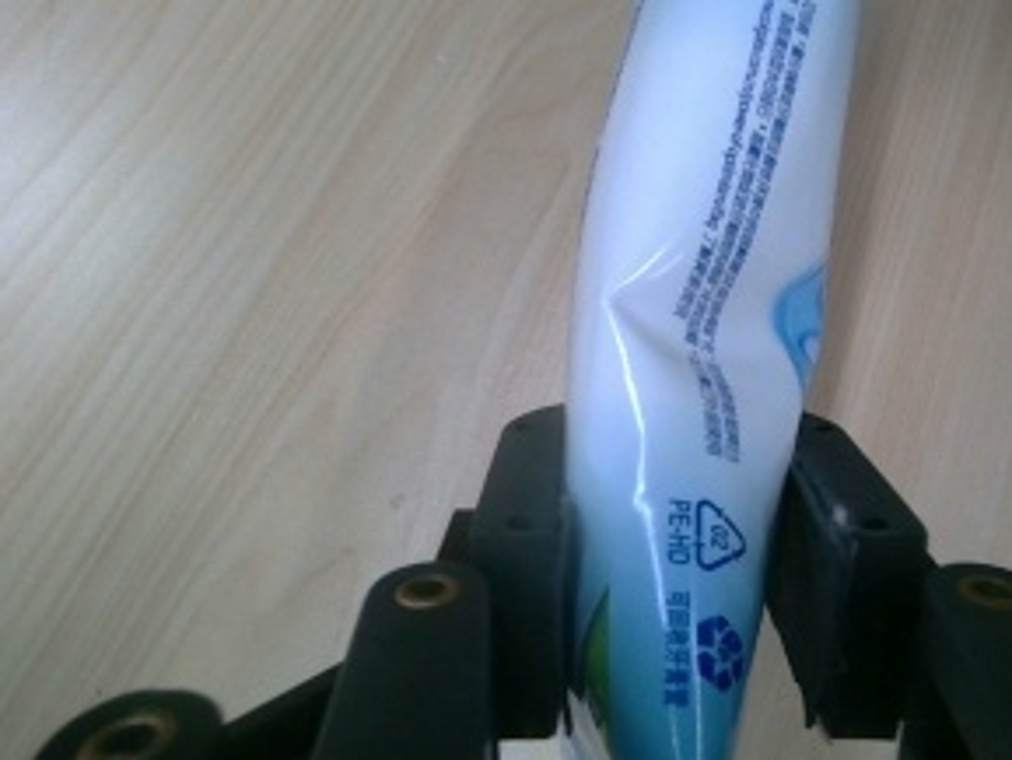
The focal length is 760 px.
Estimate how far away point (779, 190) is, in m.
0.08
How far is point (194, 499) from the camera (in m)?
0.17
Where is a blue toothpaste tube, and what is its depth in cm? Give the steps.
Position in the image: (723, 145)
Edge pixels: (569, 401), (792, 428)
Span in pixels = sqrt((792 - 569)**2 + (428 - 401)**2) = 225 px
Physical span ~ 2.5 cm
Distance = focal length * physical span / span in pixels = 760 * 2.5 / 225 = 8.4 cm
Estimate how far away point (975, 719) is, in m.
0.06
